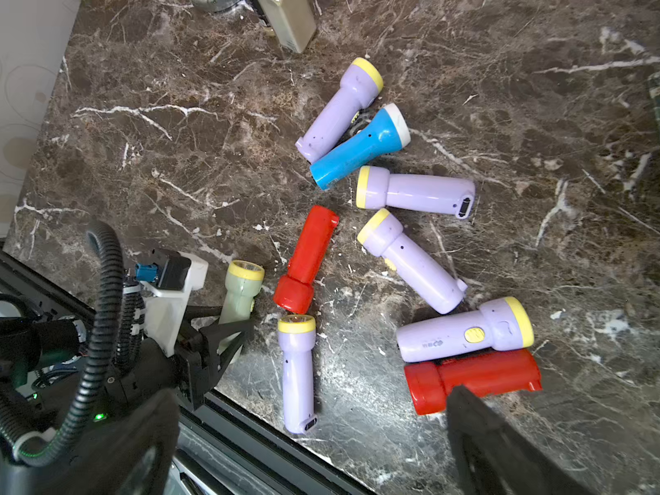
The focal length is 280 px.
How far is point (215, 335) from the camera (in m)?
0.29
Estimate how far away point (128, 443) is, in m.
0.07
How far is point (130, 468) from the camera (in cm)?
7.3
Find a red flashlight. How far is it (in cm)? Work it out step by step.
Pixel: (292, 298)
Edges: (288, 310), (325, 208)
Size in pixels = sqrt((325 - 288)^2 + (310 - 208)^2) = 109 px
Actual size: about 11.9 cm
Depth = focal length * actual size / size in pixels = 280 * 11.9 / 109 = 30.6 cm
